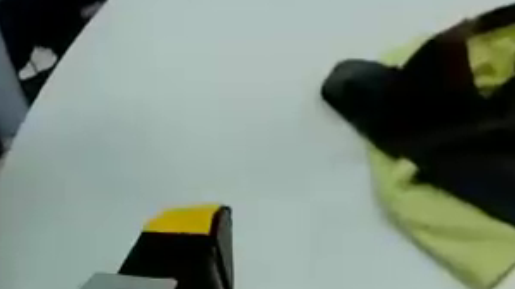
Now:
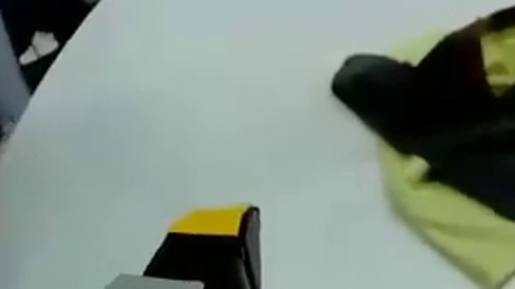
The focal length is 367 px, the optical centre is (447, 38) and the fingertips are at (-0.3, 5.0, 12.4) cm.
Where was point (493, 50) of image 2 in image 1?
[481, 52]
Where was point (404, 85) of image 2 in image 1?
[389, 88]
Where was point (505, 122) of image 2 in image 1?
[493, 123]
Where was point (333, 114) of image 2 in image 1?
[321, 119]
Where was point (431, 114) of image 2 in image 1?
[417, 116]
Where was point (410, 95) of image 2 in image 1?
[394, 97]
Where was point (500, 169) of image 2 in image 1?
[489, 169]
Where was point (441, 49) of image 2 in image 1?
[425, 51]
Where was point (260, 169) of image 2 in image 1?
[247, 176]
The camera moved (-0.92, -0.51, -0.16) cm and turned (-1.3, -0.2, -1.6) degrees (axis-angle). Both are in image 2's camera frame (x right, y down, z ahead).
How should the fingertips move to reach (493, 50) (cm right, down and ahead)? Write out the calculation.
Match in image 1: (481, 52)
Lens distortion: small
Without the rotation = (481, 52) rotated by (1.3, 0.2, 1.6) degrees = (482, 45)
Disparity in x = 482 − 493 = -11 px
Pixels from centre = 482 − 447 = 35 px
Depth = (focal length × move right − pixels from centre × move ahead) / disparity = (367 × (-0.92) − 35 × (-0.16)) / (-11) = (-337.64 − (-5.6)) / (-11) = -332.04 / (-11) = 30.2 cm
Right of the camera = (x − centre x) × depth / focal length = (493 − 447) × 30.2 / 367 = 3.8 cm
Down from the camera = (y − centre y) × depth / focal length = (50 − 38) × 30.2 / 367 = 1.0 cm
Offset = (right, down, depth) − fingertips = (3.8, 1.0, 30.2) − (-0.3, 5.0, 12.4) = (4.1, -4.0, 17.8) cm
If I closed now, would that point be between the fingertips? no
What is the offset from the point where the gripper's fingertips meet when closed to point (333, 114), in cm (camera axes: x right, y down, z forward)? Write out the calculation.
Match in image 1: (321, 119)
Lens distortion: too large to triangulate
Estimated depth ≈ 28.0 cm
Right of the camera ≈ -9.1 cm
Down from the camera ≈ 6.1 cm
Offset = (right, down, depth) − fingertips = (-9.1, 6.1, 28.0) − (-0.3, 5.0, 12.4) = (-8.8, 1.1, 15.6) cm
If I closed now, would that point be between the fingertips? no
